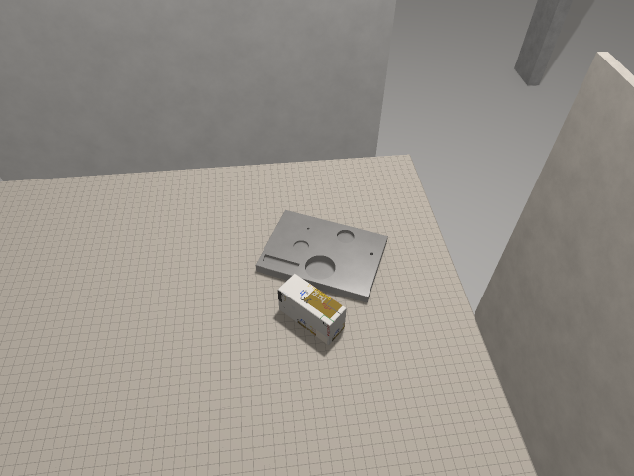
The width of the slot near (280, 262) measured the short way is 14 millimeters.
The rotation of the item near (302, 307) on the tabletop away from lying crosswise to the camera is 39°.
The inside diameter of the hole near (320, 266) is 47 millimeters.
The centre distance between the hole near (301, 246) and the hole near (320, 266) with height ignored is 51 millimeters.
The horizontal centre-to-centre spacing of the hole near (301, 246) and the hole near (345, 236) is 74 millimeters.
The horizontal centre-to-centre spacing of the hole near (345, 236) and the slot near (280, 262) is 115 millimeters.
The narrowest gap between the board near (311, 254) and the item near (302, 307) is 20 millimeters.
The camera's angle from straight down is 42°.
